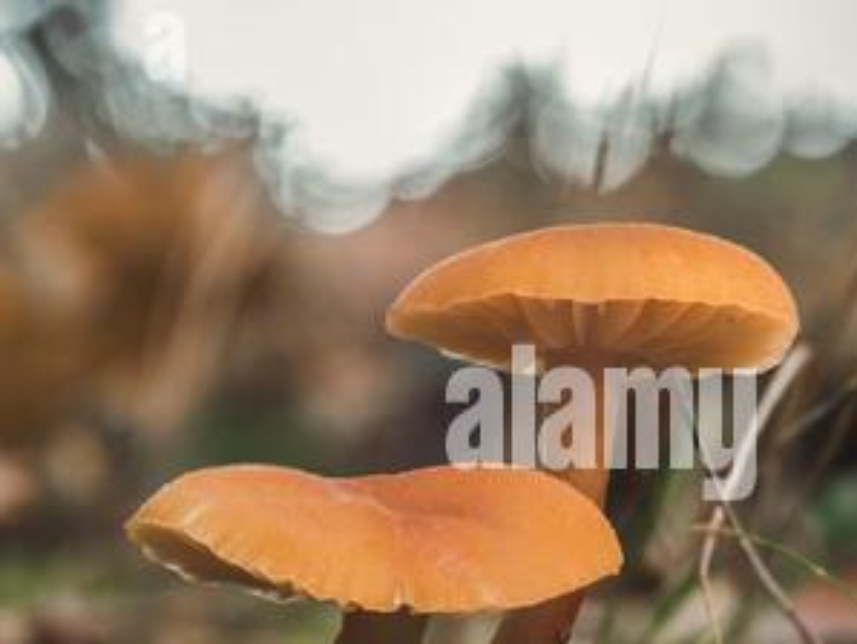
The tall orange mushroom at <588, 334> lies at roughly 0.227 meters from the camera.
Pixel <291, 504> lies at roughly 0.195 meters from the camera.
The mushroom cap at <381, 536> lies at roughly 0.194 meters from the camera.
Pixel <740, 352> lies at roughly 0.226 meters from the camera.
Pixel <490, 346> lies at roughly 0.229 meters from the camera.
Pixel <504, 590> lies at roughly 0.192 meters from the camera.
